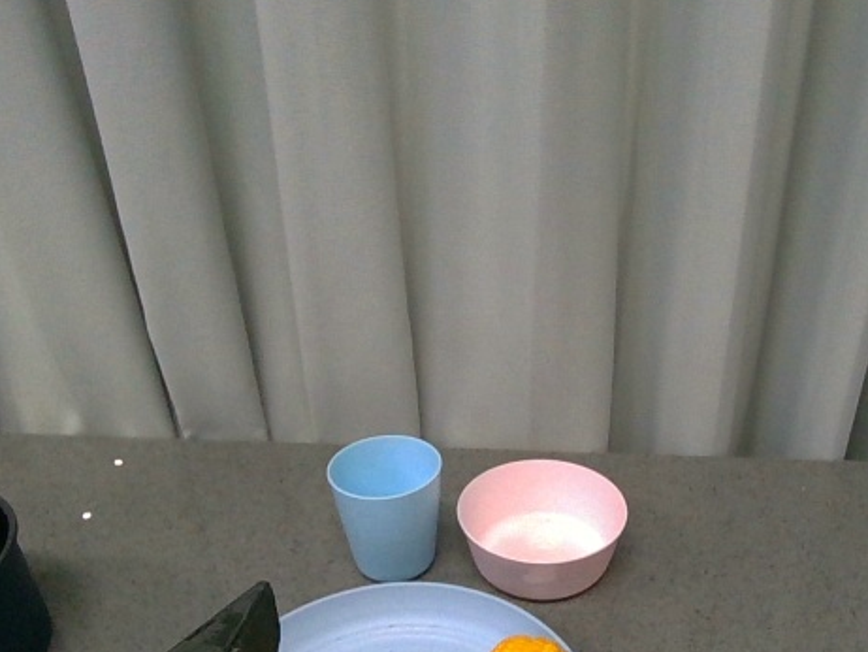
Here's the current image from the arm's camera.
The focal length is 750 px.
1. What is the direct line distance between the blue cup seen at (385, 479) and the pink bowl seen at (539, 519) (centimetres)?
Estimated: 12.4 cm.
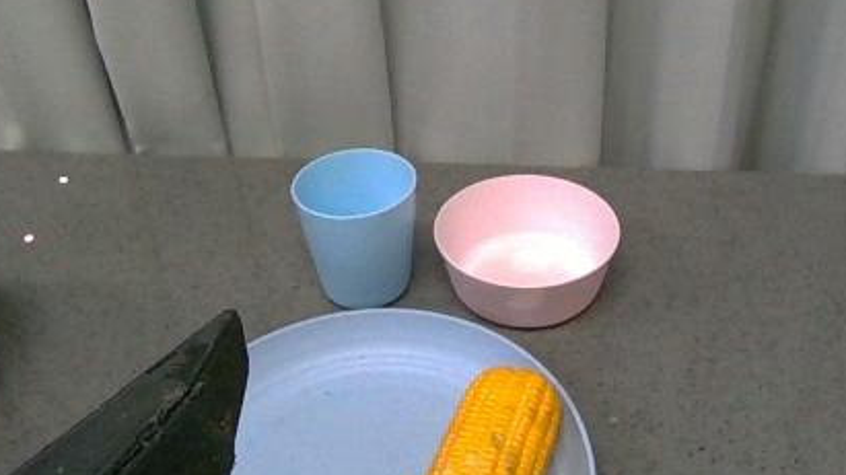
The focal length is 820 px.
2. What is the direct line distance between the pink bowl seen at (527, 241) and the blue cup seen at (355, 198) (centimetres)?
Estimated: 12.7 cm.
